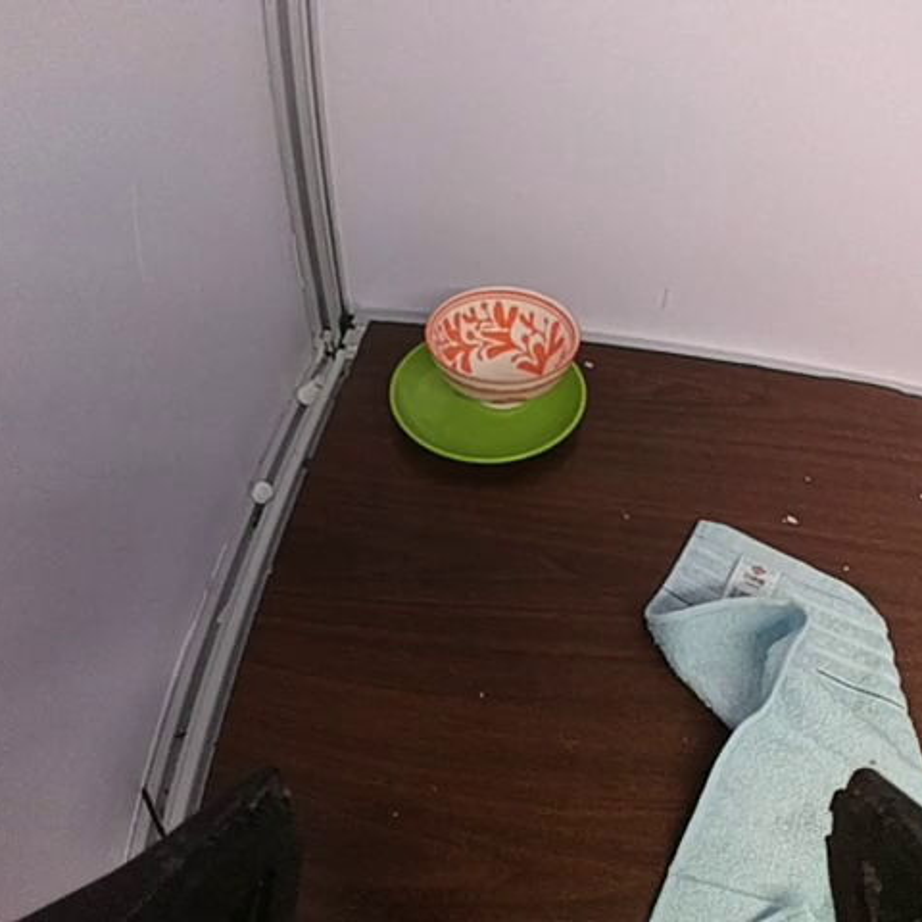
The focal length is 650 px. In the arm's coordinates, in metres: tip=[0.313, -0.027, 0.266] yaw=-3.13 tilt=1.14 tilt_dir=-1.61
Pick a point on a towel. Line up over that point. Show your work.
Towel: pixel (778, 644)
Going straight down, the gripper lands at: (514, 905)
Gap right in the image ≈ 0.144 m
Gap up in the image ≈ 0.137 m
Image right, in the arm's axes = (cos(yaw), sin(yaw)) = (cos(-3.13), sin(-3.13)) = (-1.000, -0.012)
Image up, in the arm's axes = (-sin(yaw), cos(yaw)) = (0.012, -1.000)
Move = gap right · image right + gap up · image up = 0.144 · (-1.000, -0.012) + 0.137 · (0.012, -1.000) = (-0.142, -0.139) m
Target = tip + move = (0.313, -0.027) + (-0.142, -0.139) = (0.171, -0.166) m
Length of the move = √((-0.142)² + (-0.139)²) = 0.199 m
Lined up before moving (within 0.02 m)? 0.199 ≥ 0.02, so no
